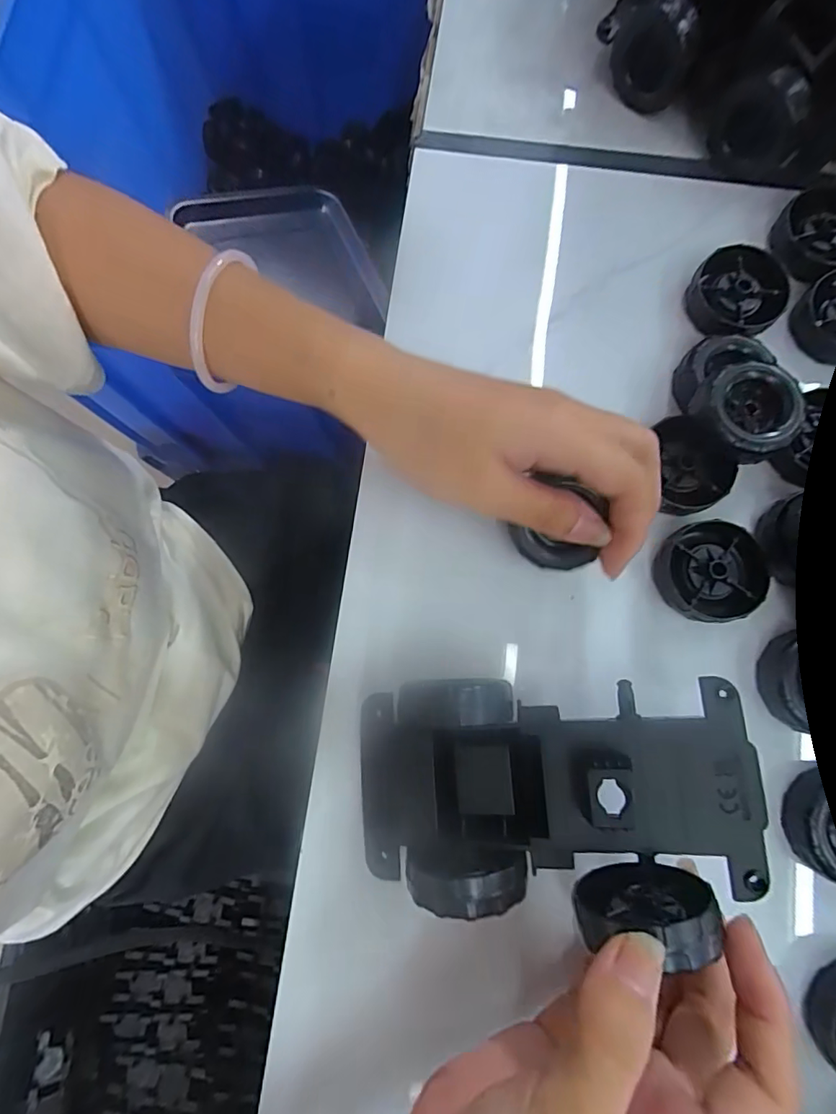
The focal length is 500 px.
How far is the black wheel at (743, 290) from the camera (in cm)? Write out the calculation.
Endpoints: (684, 294), (789, 294)
Actual span ≈ 5.5 cm
Span in the image = 789 - 684 = 105 px
Distance from the camera = focal length * actual span / span in the image = 500 * 5.5 / 105 = 26.2 cm
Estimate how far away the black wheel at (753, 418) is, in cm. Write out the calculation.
Endpoints: (710, 377), (786, 447)
Actual span ≈ 4.8 cm
Span in the image = sqrt((786 - 710)^2 + (447 - 377)^2) = 103 px
Distance from the camera = focal length * actual span / span in the image = 500 * 4.8 / 103 = 23.3 cm
